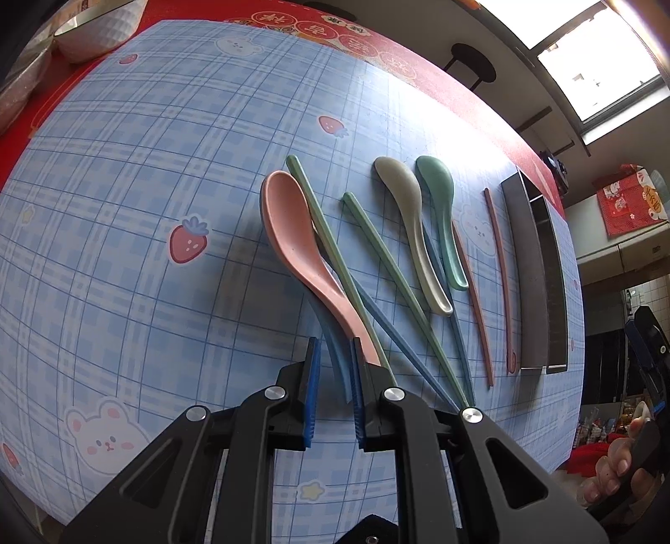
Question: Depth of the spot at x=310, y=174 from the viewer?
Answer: 19.6 cm

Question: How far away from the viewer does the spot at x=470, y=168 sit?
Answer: 30.0 cm

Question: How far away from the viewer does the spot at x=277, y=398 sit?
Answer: 7.2 cm

